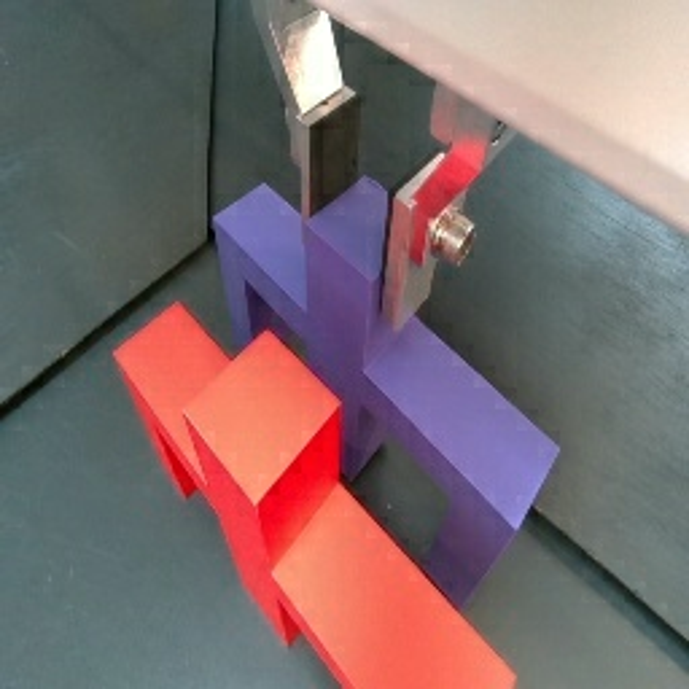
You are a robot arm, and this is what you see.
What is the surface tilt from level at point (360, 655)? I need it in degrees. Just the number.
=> 1
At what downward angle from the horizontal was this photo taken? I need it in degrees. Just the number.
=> 48
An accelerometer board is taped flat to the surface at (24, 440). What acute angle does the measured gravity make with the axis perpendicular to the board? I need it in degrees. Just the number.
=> 0
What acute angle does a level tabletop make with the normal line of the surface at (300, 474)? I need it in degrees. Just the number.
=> 1
